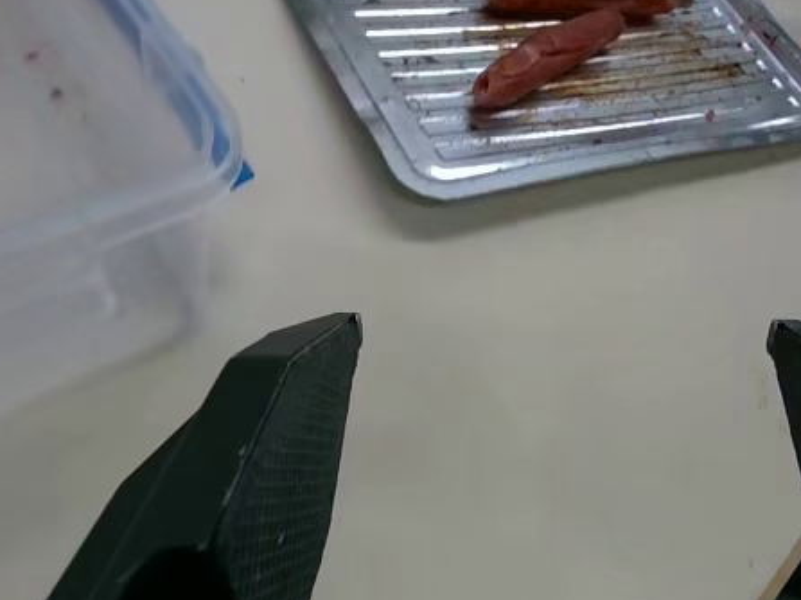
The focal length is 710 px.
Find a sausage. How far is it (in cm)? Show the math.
Position in the image: (555, 51)
Edges: (532, 34), (557, 76)
Size in the image = √((557 - 532)² + (76 - 34)²) = 49 px
True size ≈ 1.8 cm
Depth = focal length · true size / size in the image = 710 · 1.8 / 49 = 26.1 cm
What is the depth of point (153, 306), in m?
0.181
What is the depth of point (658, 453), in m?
0.197
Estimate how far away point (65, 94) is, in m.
0.202
